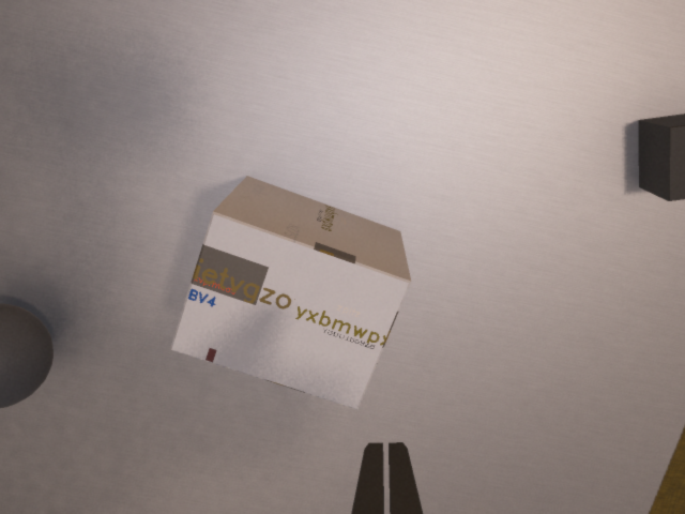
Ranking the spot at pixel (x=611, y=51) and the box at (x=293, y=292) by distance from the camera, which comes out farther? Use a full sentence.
Of the two, the spot at pixel (x=611, y=51) and the box at (x=293, y=292), the farther is the spot at pixel (x=611, y=51).
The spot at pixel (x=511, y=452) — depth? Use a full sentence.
Seen from the camera, the spot at pixel (x=511, y=452) lies at a depth of 35.1 centimeters.
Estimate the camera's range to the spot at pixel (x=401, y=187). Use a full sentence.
The scene depth at the spot at pixel (x=401, y=187) is 30.8 centimeters.
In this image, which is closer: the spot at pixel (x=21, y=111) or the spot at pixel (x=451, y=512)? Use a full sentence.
Looking at the spot at pixel (x=21, y=111) and the spot at pixel (x=451, y=512), the camera sits closer to the spot at pixel (x=21, y=111).
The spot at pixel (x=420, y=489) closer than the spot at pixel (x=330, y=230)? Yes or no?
no
